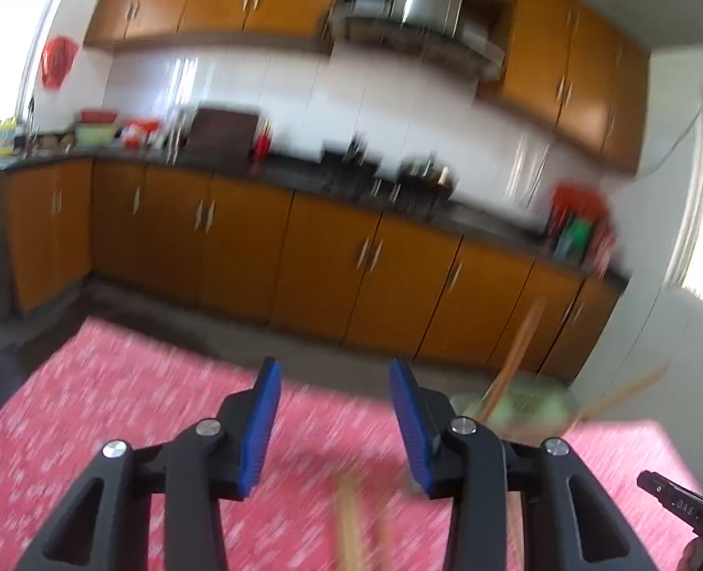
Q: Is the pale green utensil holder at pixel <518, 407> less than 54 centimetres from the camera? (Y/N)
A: Y
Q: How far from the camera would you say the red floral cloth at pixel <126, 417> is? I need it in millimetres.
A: 270 millimetres
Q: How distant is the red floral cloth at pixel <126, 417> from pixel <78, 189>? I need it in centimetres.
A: 158.9 centimetres
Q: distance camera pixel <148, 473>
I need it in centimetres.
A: 5.9 centimetres
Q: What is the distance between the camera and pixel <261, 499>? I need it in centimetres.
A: 25.1 centimetres
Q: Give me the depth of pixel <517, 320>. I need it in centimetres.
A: 151.1 centimetres
